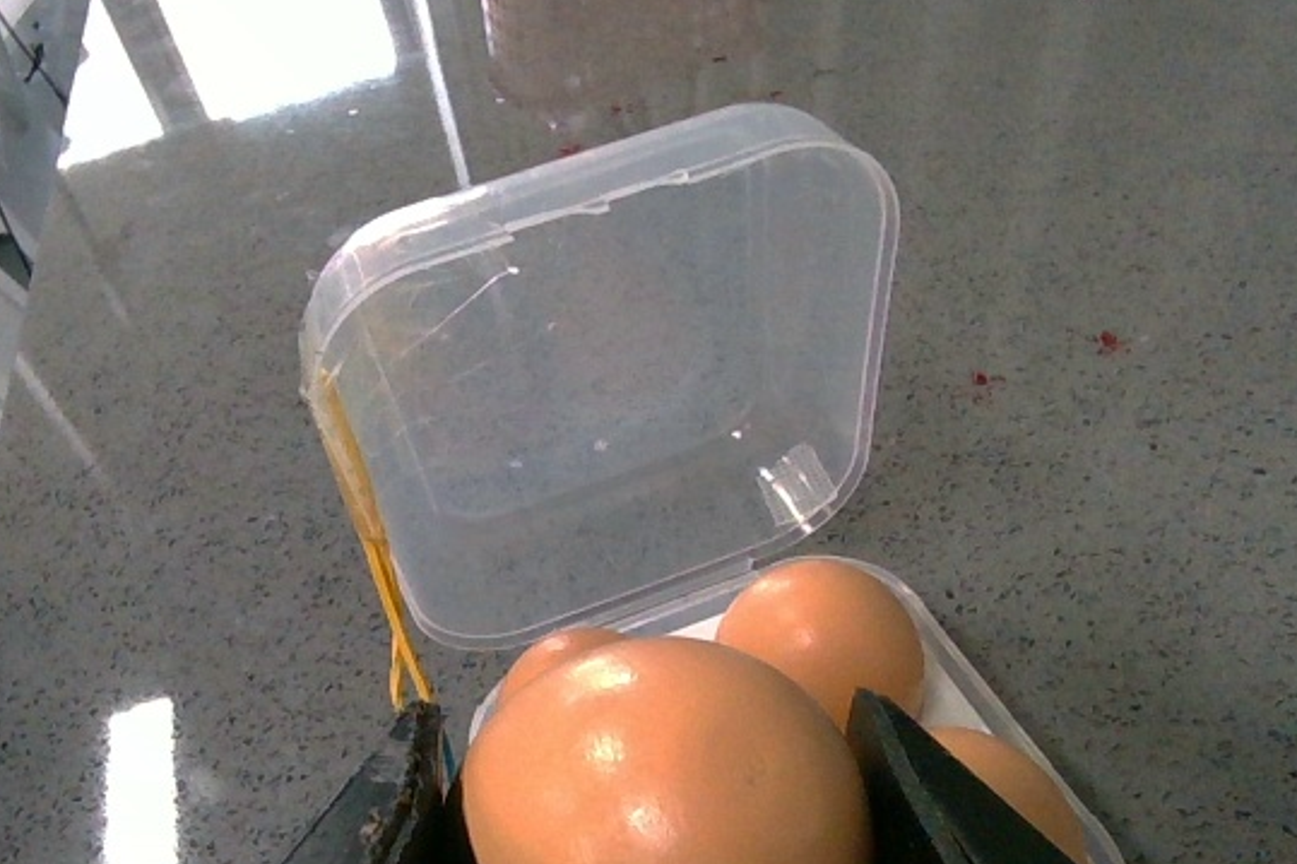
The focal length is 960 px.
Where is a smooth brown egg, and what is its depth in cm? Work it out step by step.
Pixel: (658, 817)
Edges: (451, 857), (869, 857)
Size in pixels = 869 - 451 = 418 px
Real size ≈ 3.7 cm
Distance from the camera = focal length * real size / size in pixels = 960 * 3.7 / 418 = 8.5 cm
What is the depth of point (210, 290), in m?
0.450
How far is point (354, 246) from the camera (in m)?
0.147
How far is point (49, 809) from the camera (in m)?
0.255
